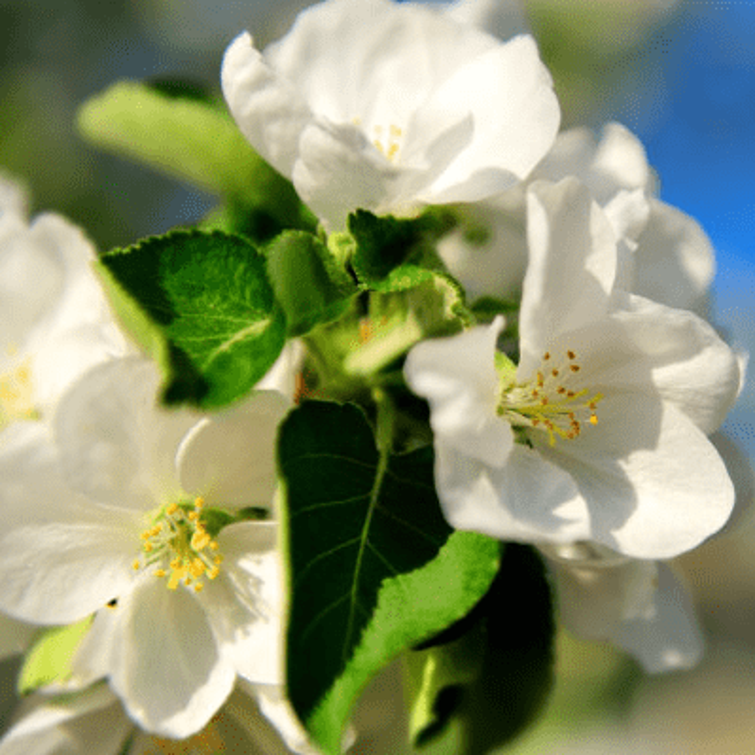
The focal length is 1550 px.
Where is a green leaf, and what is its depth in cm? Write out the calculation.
Pixel: (182, 140)
Endpoints: (91, 99), (294, 193)
Size in the image = √((294 - 91)² + (193 - 99)²) = 224 px
True size ≈ 3.0 cm
Depth = focal length × true size / size in the image = 1550 × 3.0 / 224 = 20.8 cm
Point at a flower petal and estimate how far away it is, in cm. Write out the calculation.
Pixel: (564, 267)
Endpoints: (530, 375), (578, 182)
Size in the image = √((578 - 530)² + (375 - 182)²) = 199 px
True size ≈ 2.2 cm
Depth = focal length × true size / size in the image = 1550 × 2.2 / 199 = 17.1 cm
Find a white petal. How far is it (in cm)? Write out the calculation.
Pixel: (648, 477)
Endpoints: (585, 430), (710, 534)
Size in the image = √((710 - 585)² + (534 - 430)²) = 163 px
True size ≈ 1.8 cm
Depth = focal length × true size / size in the image = 1550 × 1.8 / 163 = 17.1 cm
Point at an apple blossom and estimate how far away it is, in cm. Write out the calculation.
Pixel: (579, 402)
Endpoints: (530, 190), (625, 553)
Size in the image = √((625 - 530)² + (553 - 190)²) = 375 px
True size ≈ 4.2 cm
Depth = focal length × true size / size in the image = 1550 × 4.2 / 375 = 17.4 cm
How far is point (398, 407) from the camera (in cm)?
18.9
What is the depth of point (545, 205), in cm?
16.6
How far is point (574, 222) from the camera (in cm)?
16.9
